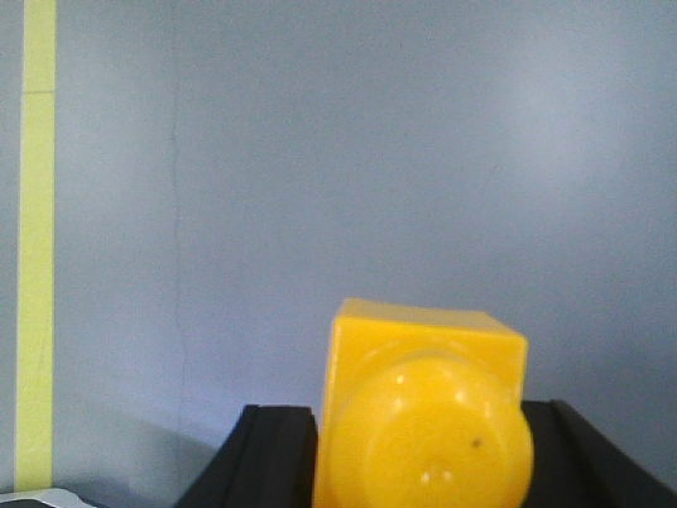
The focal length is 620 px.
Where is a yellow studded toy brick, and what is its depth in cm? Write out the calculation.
Position in the image: (425, 458)
Edge pixels: (320, 451), (529, 473)
Size in the image = sqrt((529 - 320)^2 + (473 - 451)^2) = 210 px
True size ≈ 3.6 cm
Distance = focal length * true size / size in the image = 620 * 3.6 / 210 = 10.6 cm
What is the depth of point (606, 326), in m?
1.159
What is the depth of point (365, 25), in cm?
119.6
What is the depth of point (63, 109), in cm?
110.3
